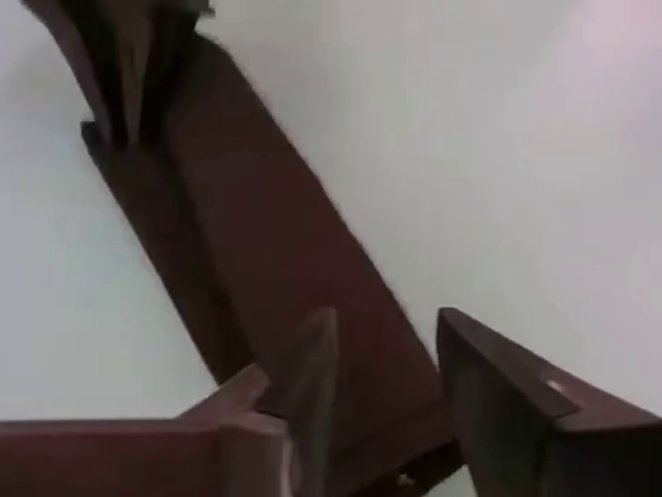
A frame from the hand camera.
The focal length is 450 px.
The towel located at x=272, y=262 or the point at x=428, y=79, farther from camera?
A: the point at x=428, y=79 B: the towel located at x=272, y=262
A
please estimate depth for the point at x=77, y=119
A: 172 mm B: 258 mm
B
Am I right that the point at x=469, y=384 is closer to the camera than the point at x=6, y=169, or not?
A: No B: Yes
B
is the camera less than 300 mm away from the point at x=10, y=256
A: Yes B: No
A
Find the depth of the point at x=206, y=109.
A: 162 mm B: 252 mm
B
